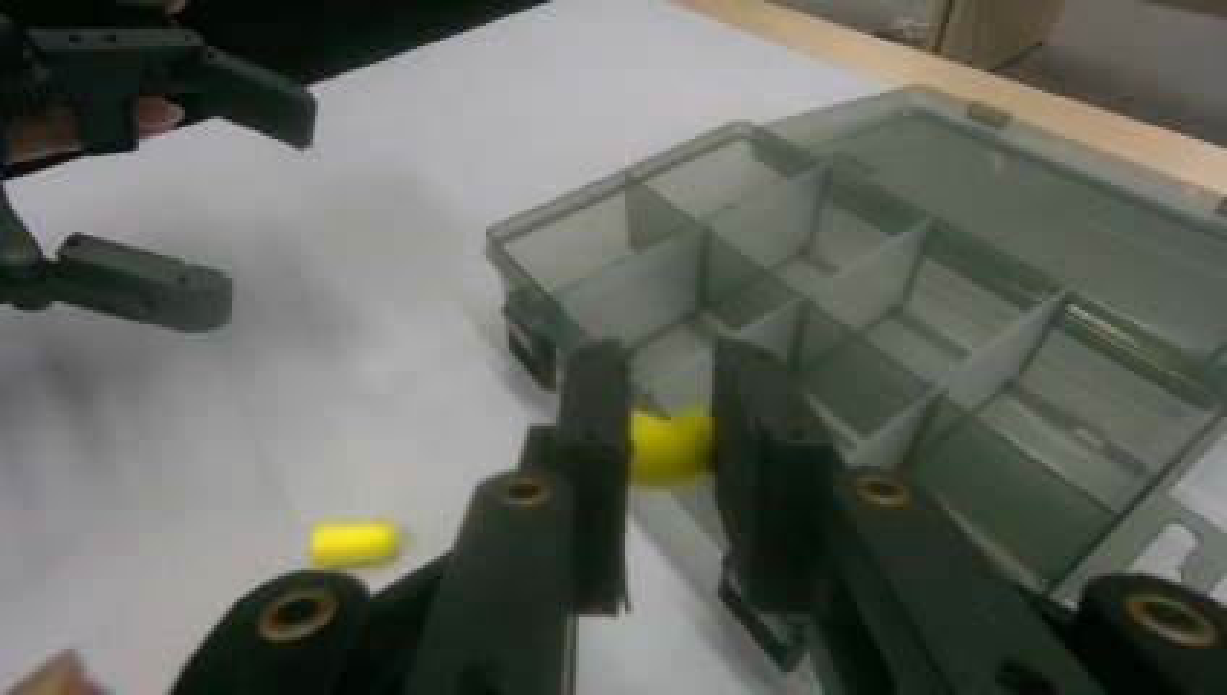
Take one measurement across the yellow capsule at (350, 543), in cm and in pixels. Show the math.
True size ≈ 2.5 cm
Edge pixels: (310, 546), (397, 541)
Size in pixels = √((397 − 310)² + (546 − 541)²) = 87 px
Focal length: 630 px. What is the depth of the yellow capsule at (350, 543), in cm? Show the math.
Distance = focal length × true size ÷ size in pixels = 630 × 2.5 ÷ 87 = 18.1 cm
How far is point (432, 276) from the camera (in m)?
0.286
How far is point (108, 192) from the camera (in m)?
0.355
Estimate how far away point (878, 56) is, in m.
0.449
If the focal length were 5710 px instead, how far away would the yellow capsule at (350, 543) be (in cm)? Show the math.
Distance = focal length × true size ÷ size in pixels = 5710 × 2.5 ÷ 87 = 164.1 cm
